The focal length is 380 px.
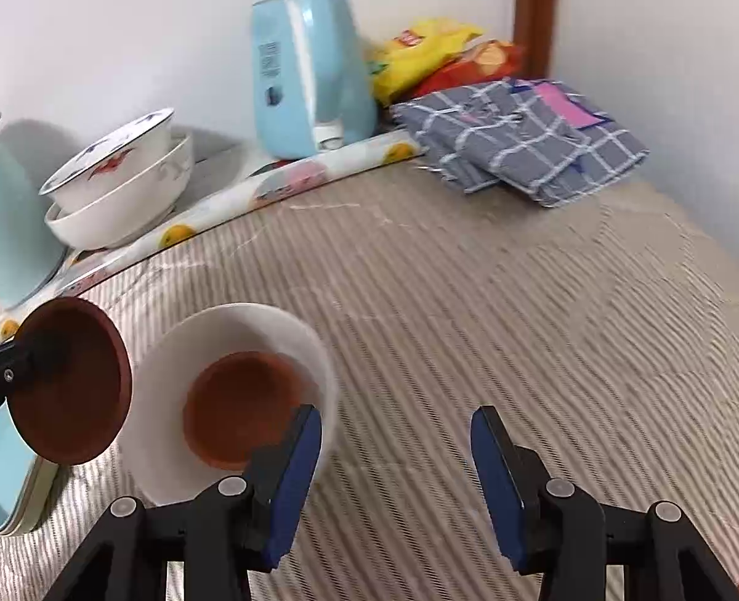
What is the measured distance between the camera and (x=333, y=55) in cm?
28.4

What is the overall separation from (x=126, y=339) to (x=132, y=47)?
36.3 centimetres

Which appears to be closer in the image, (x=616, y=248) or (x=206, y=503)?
(x=206, y=503)

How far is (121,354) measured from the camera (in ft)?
0.428

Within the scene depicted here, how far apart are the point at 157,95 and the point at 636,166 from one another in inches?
24.25

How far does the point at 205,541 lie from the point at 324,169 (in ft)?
1.179

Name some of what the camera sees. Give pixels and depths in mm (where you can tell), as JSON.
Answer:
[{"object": "white walls", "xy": [696, 82]}, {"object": "striped cloth", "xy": [511, 329], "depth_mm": 253}, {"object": "folded checked cloth", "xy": [523, 138], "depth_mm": 350}, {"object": "brown dish", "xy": [247, 409], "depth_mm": 199}, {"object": "white bowl", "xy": [160, 391], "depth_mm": 192}]

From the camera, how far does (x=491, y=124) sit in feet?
1.193

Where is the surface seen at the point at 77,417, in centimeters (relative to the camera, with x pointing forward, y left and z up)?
(12.4, 12.9, -4.9)

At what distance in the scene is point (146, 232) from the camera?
0.340 m

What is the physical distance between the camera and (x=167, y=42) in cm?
34.5

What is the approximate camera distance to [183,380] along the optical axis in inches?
8.01

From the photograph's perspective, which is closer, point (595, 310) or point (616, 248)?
point (595, 310)

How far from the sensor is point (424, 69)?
0.426 metres

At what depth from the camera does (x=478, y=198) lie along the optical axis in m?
0.353

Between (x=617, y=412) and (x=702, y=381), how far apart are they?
0.306 feet

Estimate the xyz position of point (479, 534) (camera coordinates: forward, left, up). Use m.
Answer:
(0.169, -0.057, -0.126)

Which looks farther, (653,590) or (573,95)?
(573,95)
